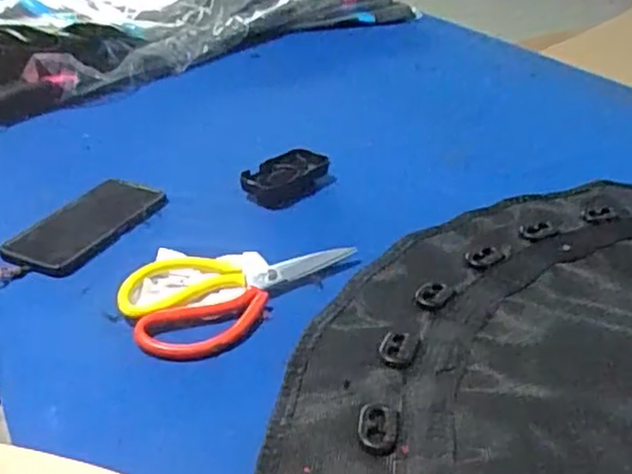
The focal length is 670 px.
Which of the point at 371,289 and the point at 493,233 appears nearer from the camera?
the point at 371,289

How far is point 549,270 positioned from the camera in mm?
623

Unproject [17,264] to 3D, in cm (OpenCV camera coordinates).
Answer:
(-27.1, 2.5, 60.9)

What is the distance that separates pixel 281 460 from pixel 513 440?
0.153m

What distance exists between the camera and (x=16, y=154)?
0.927 m

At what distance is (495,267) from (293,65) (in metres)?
0.671

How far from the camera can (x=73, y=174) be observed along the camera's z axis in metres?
0.949

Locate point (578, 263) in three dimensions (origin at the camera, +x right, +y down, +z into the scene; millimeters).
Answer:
(248, 25, 634)

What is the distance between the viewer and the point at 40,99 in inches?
37.32

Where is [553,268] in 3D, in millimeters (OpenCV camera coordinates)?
(223, 29, 628)

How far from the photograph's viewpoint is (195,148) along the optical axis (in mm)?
1018

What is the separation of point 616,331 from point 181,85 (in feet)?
2.496

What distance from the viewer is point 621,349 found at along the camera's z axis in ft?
1.713

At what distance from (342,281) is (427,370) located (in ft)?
0.446

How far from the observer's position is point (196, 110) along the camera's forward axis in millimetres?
1038

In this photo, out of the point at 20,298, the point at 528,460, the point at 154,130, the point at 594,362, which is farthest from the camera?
the point at 154,130

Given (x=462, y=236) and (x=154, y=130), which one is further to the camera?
(x=154, y=130)

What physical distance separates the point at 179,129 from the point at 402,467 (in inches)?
28.49

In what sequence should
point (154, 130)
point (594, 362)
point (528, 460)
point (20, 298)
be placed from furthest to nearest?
1. point (154, 130)
2. point (20, 298)
3. point (594, 362)
4. point (528, 460)

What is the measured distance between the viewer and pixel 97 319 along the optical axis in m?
0.552

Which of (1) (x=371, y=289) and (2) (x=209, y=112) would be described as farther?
(2) (x=209, y=112)

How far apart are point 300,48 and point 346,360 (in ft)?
2.828

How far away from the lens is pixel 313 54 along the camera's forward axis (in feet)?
4.034
